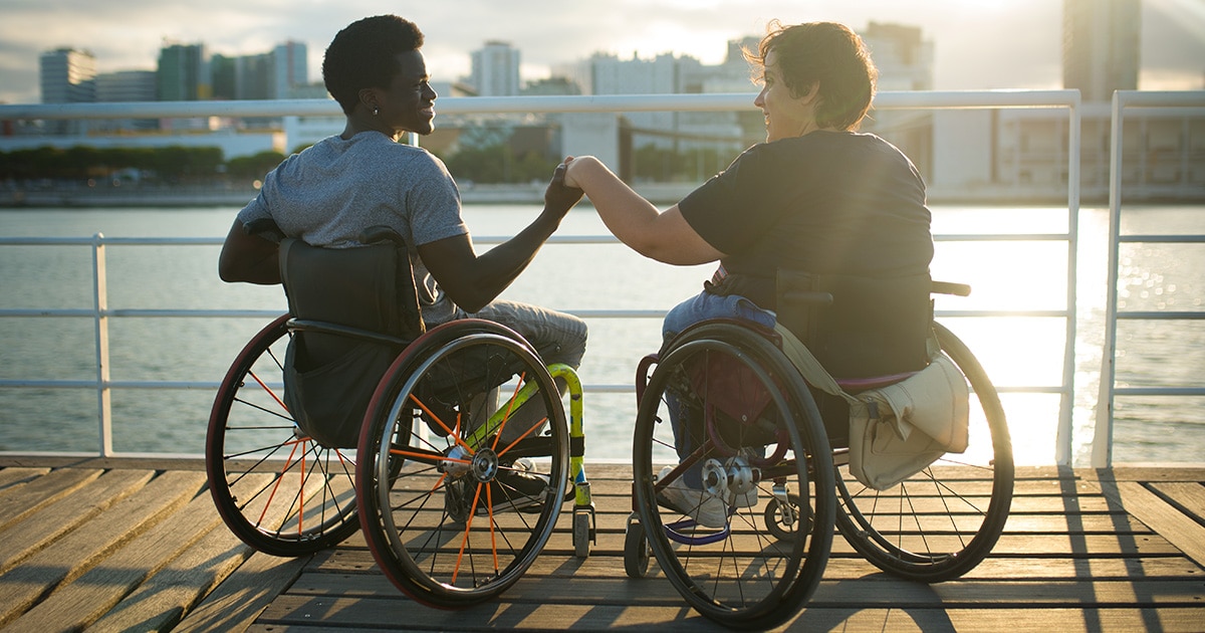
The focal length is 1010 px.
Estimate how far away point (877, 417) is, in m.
1.500
